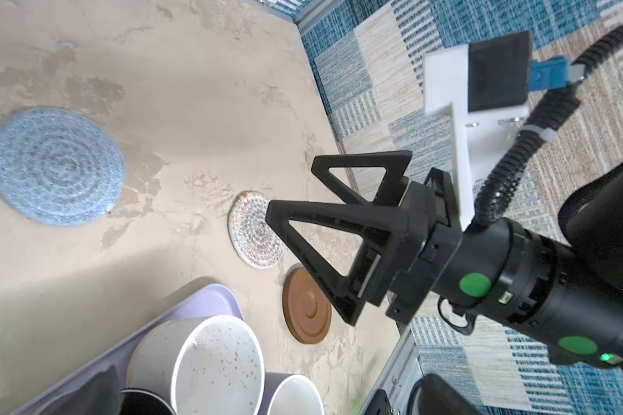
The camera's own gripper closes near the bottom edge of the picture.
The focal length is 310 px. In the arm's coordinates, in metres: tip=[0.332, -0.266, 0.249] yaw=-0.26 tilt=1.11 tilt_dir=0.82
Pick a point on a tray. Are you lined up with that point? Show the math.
Tray: at (213, 301)
Where the gripper would land if it went straight down: (62, 380)
Gap right in the image ≈ 0.136 m
Gap up in the image ≈ 0.076 m
Image right, in the arm's axes = (cos(yaw), sin(yaw)) = (cos(-0.26), sin(-0.26)) = (0.966, -0.257)
Image up, in the arm's axes = (-sin(yaw), cos(yaw)) = (0.257, 0.966)
Move = gap right * image right + gap up * image up = 0.136 * (0.966, -0.257) + 0.076 * (0.257, 0.966) = (0.151, 0.038) m
Target = tip + move = (0.332, -0.266) + (0.151, 0.038) = (0.483, -0.228) m
Distance to move = sqrt(0.151^2 + 0.038^2) = 0.156 m
Lined up (within 0.02 m)? 0.156 >= 0.02, so no
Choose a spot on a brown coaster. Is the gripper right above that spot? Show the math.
Brown coaster: at (305, 302)
Where the gripper would land if it went straight down: (62, 380)
Gap right in the image ≈ 0.305 m
Gap up in the image ≈ 0.095 m
Image right, in the arm's axes = (cos(yaw), sin(yaw)) = (cos(-0.26), sin(-0.26)) = (0.966, -0.257)
Image up, in the arm's axes = (-sin(yaw), cos(yaw)) = (0.257, 0.966)
Move = gap right * image right + gap up * image up = 0.305 * (0.966, -0.257) + 0.095 * (0.257, 0.966) = (0.319, 0.013) m
Target = tip + move = (0.332, -0.266) + (0.319, 0.013) = (0.651, -0.253) m
Distance to move = sqrt(0.319^2 + 0.013^2) = 0.319 m
Lined up (within 0.02 m)? 0.319 >= 0.02, so no
